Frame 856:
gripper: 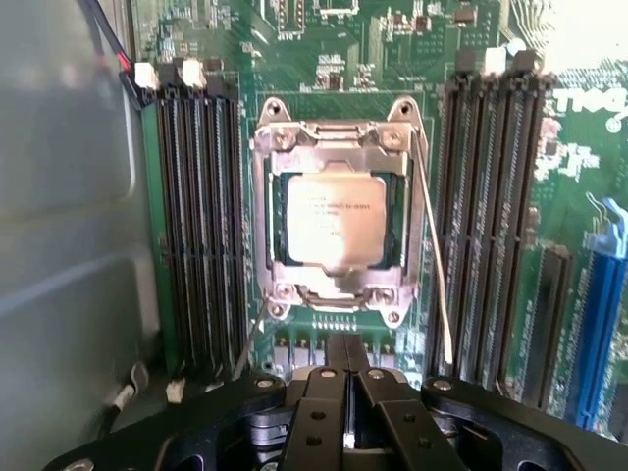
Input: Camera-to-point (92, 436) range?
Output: 16.2 cm
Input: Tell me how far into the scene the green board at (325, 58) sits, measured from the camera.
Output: 16.2 cm
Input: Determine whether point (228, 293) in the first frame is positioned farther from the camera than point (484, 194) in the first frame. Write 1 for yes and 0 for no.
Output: 1
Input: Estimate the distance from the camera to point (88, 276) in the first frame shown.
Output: 15.3 cm
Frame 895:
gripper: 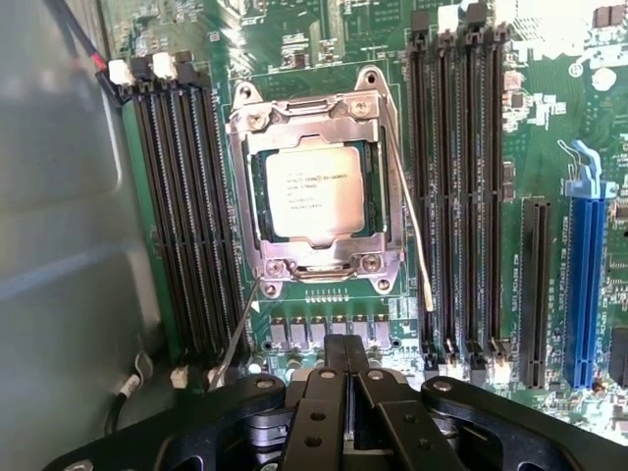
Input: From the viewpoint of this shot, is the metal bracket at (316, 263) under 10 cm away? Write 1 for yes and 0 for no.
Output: 0
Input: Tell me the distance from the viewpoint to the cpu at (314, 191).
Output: 17.4 cm
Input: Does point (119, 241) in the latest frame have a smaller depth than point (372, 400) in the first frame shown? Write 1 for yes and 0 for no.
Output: 0
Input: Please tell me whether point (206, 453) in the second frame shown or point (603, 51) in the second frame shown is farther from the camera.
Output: Point (603, 51) in the second frame shown
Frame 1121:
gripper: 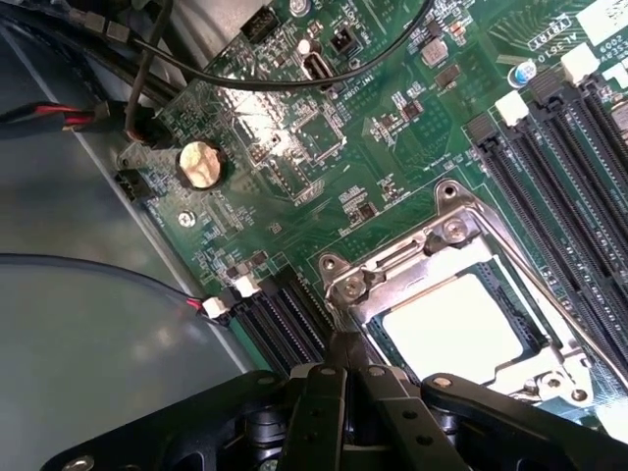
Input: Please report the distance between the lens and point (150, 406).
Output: 13.9 cm
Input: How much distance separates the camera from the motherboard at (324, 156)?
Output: 15.5 cm
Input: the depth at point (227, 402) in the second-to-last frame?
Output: 9.4 cm
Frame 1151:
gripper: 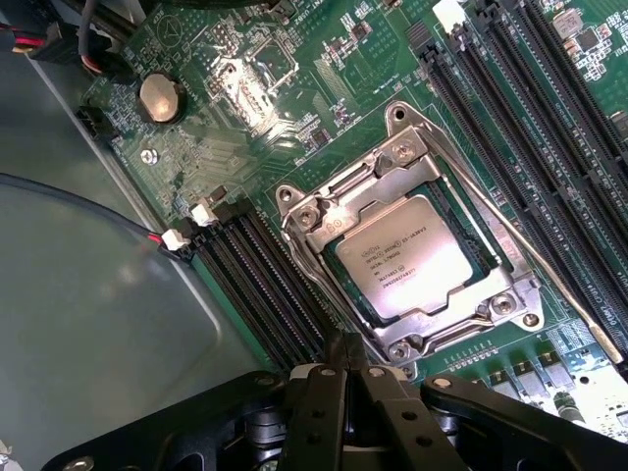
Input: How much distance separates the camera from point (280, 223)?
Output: 17.2 cm
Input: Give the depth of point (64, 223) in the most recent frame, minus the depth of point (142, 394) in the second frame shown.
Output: -4.3 cm
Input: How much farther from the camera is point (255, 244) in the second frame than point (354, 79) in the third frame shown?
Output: 4.7 cm
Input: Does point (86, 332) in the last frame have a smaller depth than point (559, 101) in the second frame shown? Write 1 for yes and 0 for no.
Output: 1
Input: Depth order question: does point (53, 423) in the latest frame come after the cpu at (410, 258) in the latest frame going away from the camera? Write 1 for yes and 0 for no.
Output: 0
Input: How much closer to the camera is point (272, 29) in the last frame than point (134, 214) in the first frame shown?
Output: 3.1 cm
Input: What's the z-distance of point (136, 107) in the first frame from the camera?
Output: 16.8 cm
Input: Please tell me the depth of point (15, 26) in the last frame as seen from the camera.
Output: 17.9 cm
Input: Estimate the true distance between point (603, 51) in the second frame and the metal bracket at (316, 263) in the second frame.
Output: 14.7 cm
